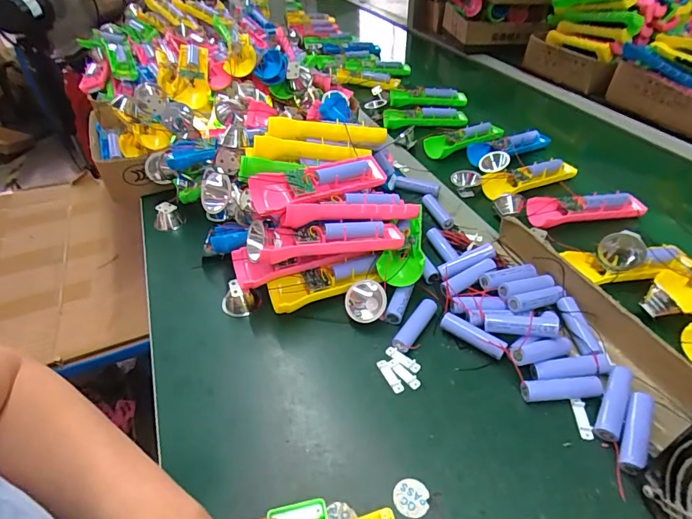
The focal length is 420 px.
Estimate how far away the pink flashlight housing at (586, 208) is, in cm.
56.8
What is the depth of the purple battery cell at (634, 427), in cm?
34.1
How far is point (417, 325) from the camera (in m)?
0.433
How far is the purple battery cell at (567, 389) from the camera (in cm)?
37.4
